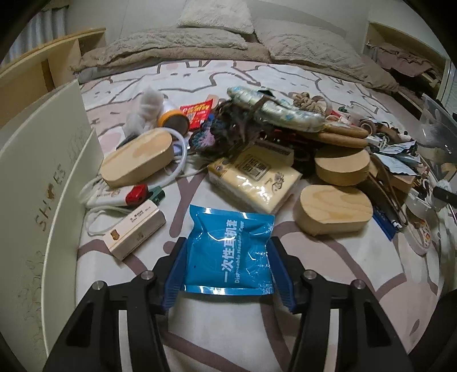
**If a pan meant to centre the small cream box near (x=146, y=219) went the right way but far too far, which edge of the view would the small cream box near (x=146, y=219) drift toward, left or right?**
Right

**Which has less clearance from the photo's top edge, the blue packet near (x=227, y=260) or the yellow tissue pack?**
The yellow tissue pack

